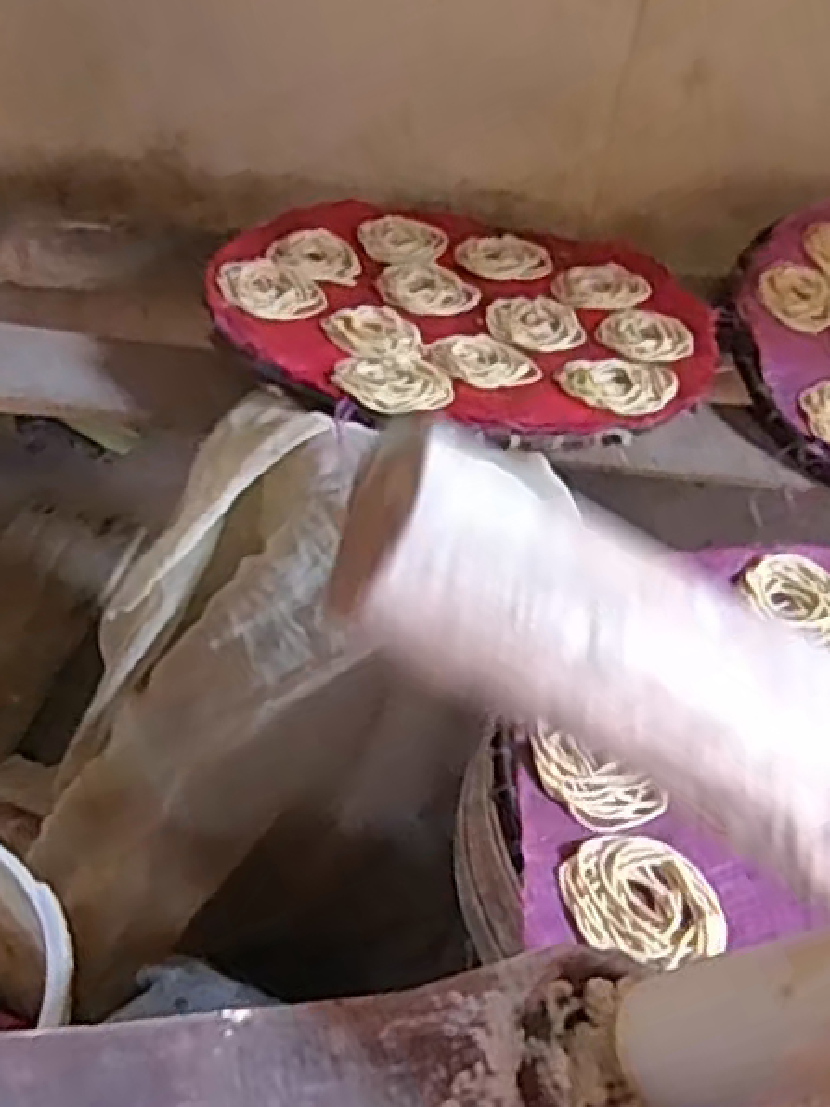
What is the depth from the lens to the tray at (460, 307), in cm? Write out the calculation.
Edges: (204, 276), (715, 373)
Real span across the line of sight ≈ 36.5 cm
Span in the image = √((715 - 204)² + (373 - 276)²) = 520 px
Focal length ≈ 1080 px
Depth = focal length × real span / span in the image = 1080 × 36.5 / 520 = 75.8 cm
